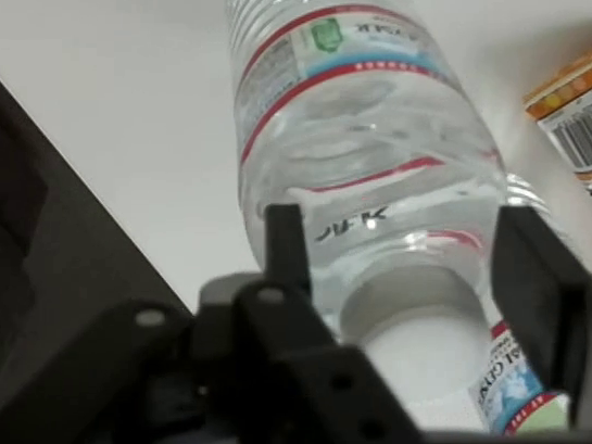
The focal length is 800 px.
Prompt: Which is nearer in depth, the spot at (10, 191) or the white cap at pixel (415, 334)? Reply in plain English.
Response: From the camera's viewpoint, the closer of the spot at (10, 191) and the white cap at pixel (415, 334) is the white cap at pixel (415, 334).

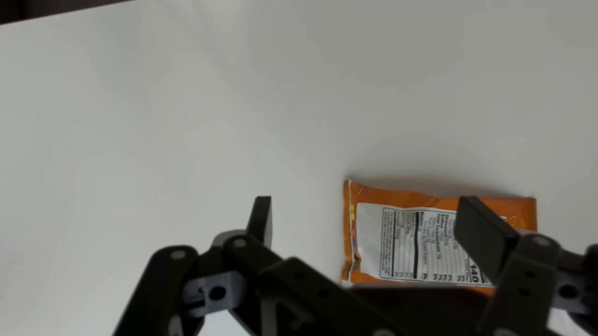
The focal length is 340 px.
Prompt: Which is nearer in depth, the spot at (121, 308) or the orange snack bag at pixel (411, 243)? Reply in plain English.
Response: From the camera's viewpoint, the closer of the spot at (121, 308) and the orange snack bag at pixel (411, 243) is the orange snack bag at pixel (411, 243).

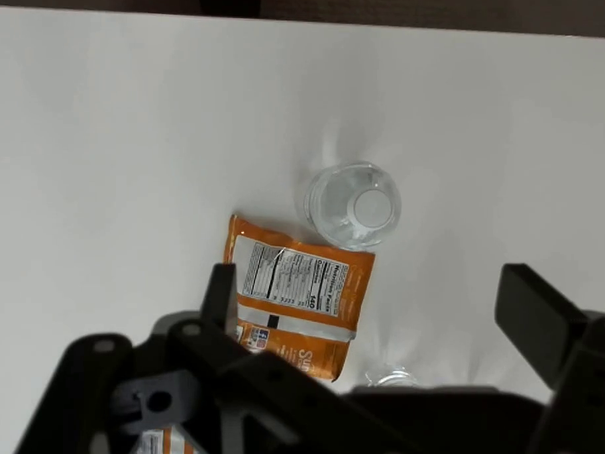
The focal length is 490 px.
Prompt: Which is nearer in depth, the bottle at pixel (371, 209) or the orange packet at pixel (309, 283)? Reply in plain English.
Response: From the camera's viewpoint, the closer of the bottle at pixel (371, 209) and the orange packet at pixel (309, 283) is the bottle.

